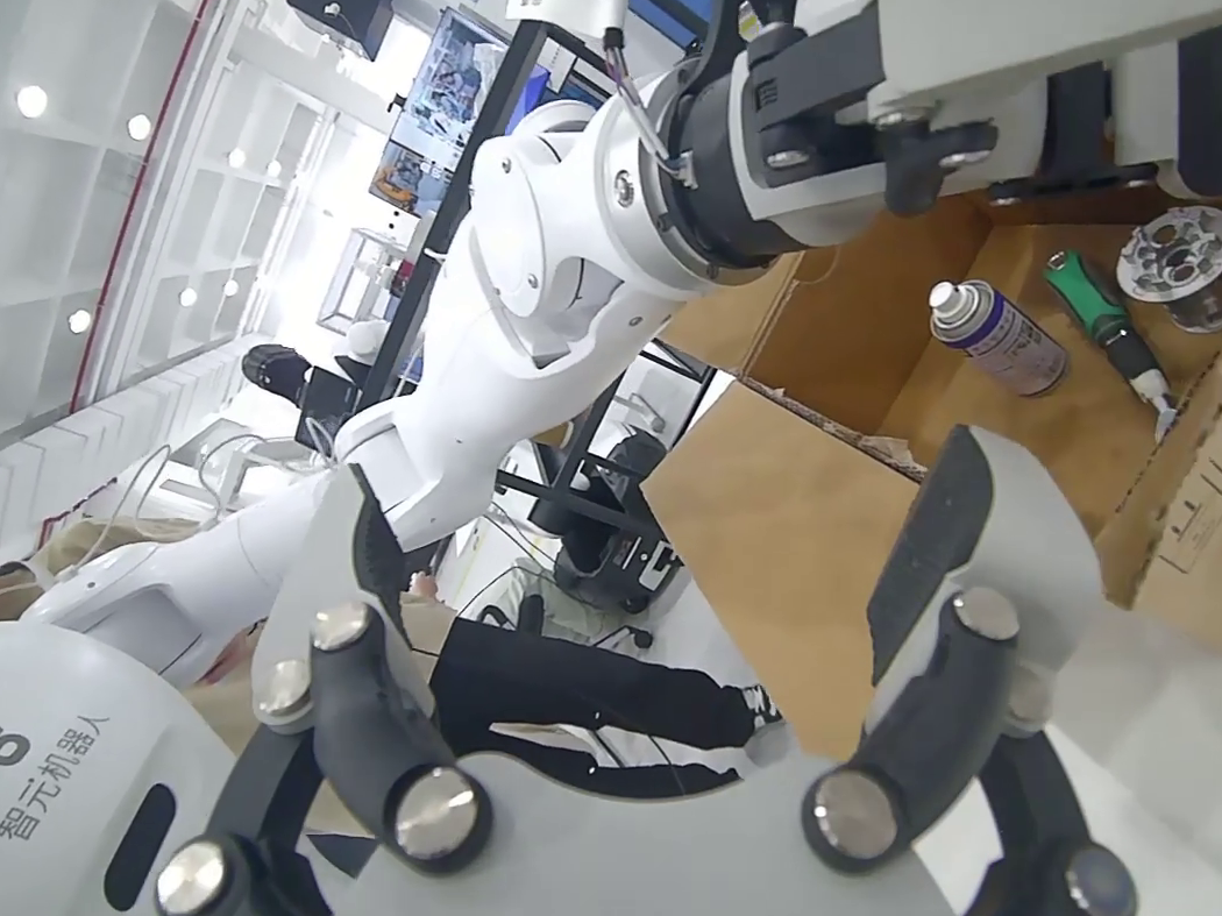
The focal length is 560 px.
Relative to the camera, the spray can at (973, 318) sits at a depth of 35.2 centimetres.
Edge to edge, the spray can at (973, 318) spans 4.3 centimetres.
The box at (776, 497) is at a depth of 33.3 centimetres.
